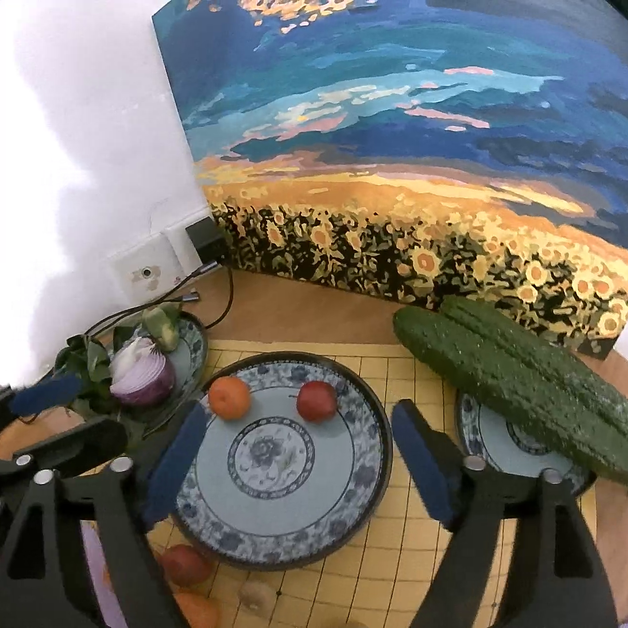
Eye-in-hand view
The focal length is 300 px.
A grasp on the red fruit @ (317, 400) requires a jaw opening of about 2.8 centimetres.
